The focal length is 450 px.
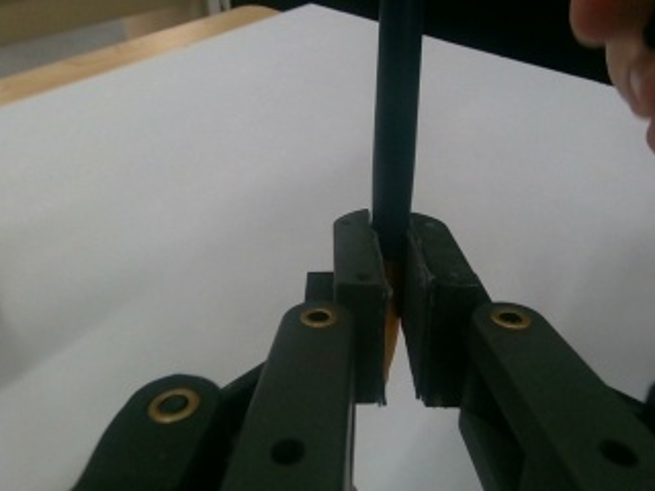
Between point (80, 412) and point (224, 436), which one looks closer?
point (224, 436)

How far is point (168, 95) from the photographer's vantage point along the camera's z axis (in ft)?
1.186

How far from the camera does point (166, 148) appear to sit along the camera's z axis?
0.998 ft

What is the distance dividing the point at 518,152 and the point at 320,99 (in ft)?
0.532

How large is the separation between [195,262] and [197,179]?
73 millimetres

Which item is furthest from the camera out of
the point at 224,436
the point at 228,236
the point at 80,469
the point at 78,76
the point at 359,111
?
the point at 78,76

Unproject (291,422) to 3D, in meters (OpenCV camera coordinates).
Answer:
(-0.004, 0.021, 0.054)

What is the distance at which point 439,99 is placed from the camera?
37.6 cm

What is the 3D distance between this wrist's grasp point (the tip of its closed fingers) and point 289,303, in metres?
0.108

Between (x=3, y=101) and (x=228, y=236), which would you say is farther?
(x=3, y=101)

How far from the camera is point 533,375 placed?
0.061m

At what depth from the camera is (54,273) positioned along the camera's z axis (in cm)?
22.0

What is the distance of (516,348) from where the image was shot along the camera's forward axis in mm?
66

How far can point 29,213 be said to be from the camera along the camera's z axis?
250mm

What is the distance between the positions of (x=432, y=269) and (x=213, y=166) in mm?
233

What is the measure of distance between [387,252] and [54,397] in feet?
0.492

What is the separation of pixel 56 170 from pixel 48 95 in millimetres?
112

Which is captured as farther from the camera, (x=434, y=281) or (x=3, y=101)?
(x=3, y=101)

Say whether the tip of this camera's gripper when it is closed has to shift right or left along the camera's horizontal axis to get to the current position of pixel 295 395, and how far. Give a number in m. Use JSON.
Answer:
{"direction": "left", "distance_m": 0.018}

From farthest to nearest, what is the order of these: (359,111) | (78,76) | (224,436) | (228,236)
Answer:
(78,76), (359,111), (228,236), (224,436)

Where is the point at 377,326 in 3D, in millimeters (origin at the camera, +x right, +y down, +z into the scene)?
(9, 15, 80)

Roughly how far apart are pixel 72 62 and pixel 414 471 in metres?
0.484

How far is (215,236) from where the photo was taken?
244 millimetres

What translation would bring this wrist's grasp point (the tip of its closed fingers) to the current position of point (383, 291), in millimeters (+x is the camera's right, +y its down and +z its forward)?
(-3, 6, -32)

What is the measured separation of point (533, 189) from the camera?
288 millimetres

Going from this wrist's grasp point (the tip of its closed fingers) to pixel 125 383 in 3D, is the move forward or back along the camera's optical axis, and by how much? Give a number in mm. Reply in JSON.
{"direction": "forward", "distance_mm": 68}

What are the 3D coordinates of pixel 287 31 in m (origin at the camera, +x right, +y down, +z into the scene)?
(-0.042, -0.229, 0.476)
